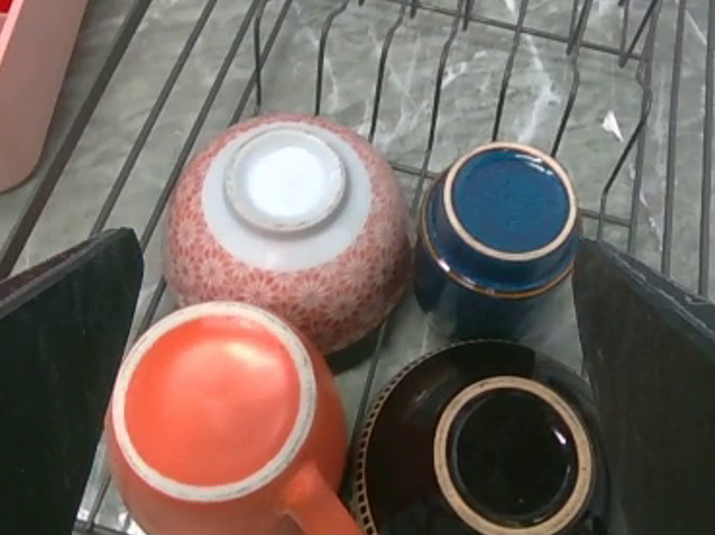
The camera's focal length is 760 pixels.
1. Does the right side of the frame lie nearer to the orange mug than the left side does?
No
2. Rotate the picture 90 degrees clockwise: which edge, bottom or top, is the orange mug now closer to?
Top
